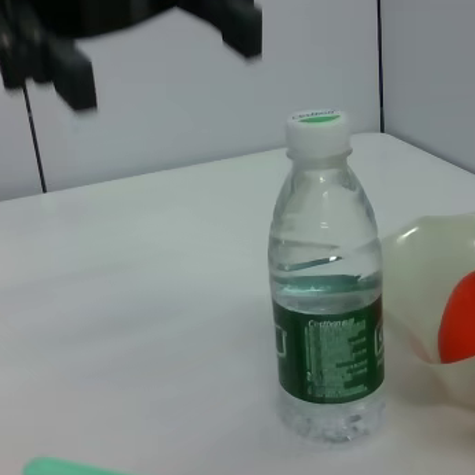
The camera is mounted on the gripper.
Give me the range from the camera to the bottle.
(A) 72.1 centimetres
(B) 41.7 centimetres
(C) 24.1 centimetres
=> (B) 41.7 centimetres
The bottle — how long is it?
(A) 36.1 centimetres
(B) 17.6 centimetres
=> (B) 17.6 centimetres
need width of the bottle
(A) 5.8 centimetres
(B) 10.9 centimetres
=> (A) 5.8 centimetres
